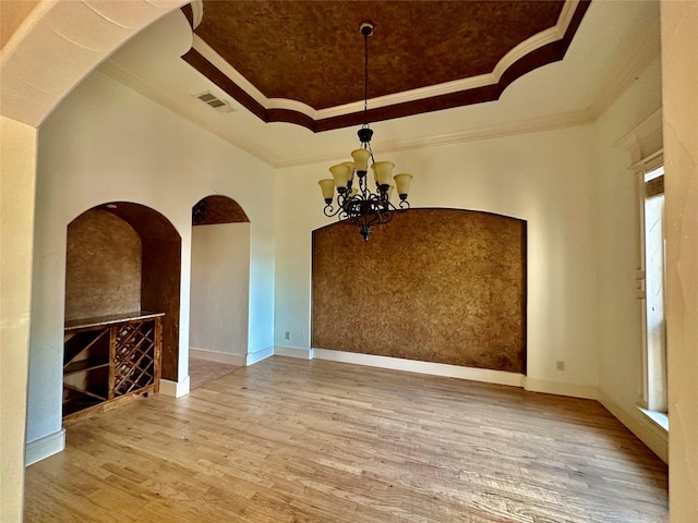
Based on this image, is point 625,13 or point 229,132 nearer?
point 625,13

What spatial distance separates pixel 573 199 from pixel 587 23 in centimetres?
182

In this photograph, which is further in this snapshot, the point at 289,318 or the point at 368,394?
the point at 289,318

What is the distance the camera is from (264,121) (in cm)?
358

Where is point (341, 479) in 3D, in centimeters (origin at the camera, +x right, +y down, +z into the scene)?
(-5, 152, 201)

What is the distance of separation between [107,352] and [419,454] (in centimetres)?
320

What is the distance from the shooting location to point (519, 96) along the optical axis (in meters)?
3.01

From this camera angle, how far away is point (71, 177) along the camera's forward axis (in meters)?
2.38

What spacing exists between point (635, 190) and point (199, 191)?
4475mm

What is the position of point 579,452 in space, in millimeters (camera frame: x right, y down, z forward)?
(1866, 1549, 2336)

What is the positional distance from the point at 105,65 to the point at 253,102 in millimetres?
1324

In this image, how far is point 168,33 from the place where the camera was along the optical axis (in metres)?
2.24

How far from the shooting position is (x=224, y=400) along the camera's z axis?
10.3 feet

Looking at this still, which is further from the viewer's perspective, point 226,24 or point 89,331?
point 89,331

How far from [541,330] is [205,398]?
13.0 ft

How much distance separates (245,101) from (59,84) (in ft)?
7.09

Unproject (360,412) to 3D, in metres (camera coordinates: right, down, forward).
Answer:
(0.12, 1.55, 2.95)

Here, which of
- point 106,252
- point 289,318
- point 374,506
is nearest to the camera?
point 374,506

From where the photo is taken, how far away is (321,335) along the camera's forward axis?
15.3ft

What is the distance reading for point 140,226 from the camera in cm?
338

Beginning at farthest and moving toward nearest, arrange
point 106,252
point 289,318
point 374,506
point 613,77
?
point 289,318 → point 106,252 → point 613,77 → point 374,506

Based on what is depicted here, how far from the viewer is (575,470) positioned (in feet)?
7.01

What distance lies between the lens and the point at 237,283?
4.40 meters
